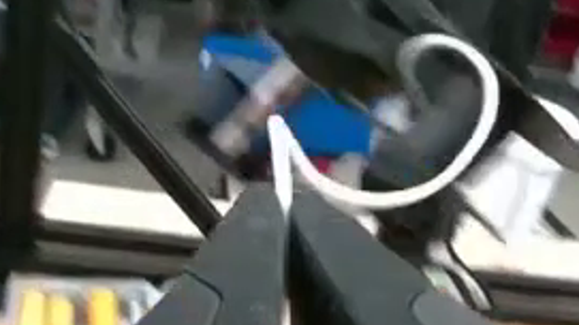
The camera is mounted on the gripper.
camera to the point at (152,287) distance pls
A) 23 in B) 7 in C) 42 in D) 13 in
A) 23 in
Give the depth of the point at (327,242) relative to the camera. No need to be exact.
3 in
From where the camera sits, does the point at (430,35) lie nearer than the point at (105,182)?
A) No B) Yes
B) Yes
